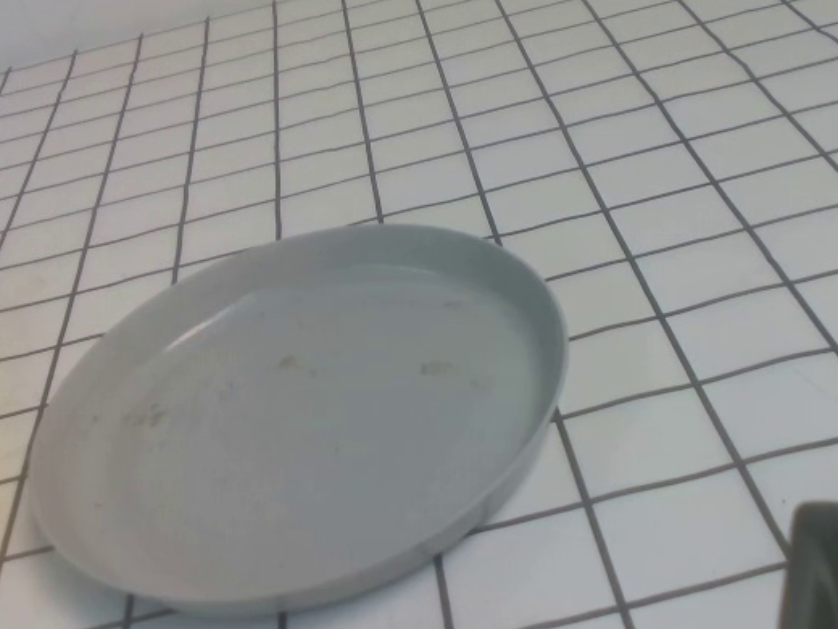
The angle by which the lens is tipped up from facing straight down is 54°.
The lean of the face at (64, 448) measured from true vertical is 39°.
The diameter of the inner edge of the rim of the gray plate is 18cm.
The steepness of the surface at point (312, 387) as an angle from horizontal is 1°.
